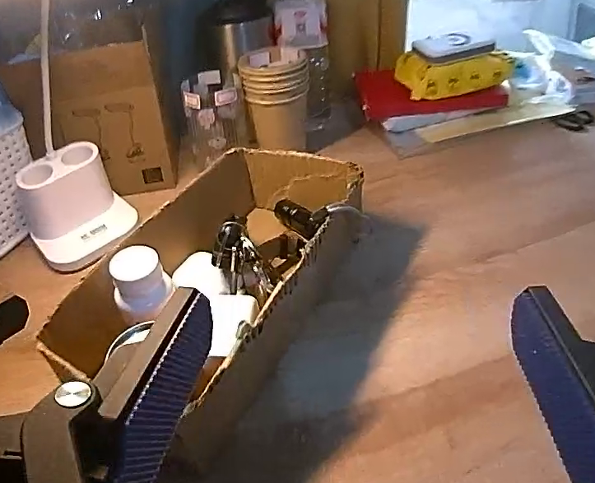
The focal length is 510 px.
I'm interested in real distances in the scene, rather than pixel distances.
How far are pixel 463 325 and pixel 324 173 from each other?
0.575ft

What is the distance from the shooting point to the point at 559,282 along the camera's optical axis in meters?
0.37

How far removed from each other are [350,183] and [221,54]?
249 mm

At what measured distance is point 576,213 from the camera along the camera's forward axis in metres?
0.43

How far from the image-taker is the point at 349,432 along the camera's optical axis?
0.30 meters

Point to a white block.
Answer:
(231, 314)

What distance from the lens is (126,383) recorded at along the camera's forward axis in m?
0.10

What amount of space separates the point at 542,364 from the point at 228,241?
289mm

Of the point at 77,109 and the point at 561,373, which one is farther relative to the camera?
the point at 77,109

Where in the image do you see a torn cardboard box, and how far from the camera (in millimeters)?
[205, 207], 436 millimeters

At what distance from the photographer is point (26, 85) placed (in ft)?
1.42

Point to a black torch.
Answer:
(297, 213)

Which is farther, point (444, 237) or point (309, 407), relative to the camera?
point (444, 237)

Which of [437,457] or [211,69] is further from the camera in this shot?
[211,69]

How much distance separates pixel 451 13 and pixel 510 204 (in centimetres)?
204.9

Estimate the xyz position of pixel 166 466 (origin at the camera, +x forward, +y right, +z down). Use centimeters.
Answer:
(29.4, -8.5, 14.5)

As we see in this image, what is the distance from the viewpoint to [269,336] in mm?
317

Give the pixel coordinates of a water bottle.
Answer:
(299, 39)

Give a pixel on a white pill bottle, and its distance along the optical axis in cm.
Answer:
(139, 277), 31.4 cm

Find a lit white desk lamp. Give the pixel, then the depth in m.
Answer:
(77, 211), 0.468 m

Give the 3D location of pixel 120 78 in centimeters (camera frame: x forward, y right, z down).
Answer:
(45.3, -17.5, -15.0)

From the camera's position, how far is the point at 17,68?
415mm

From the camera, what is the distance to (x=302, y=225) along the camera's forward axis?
412 millimetres
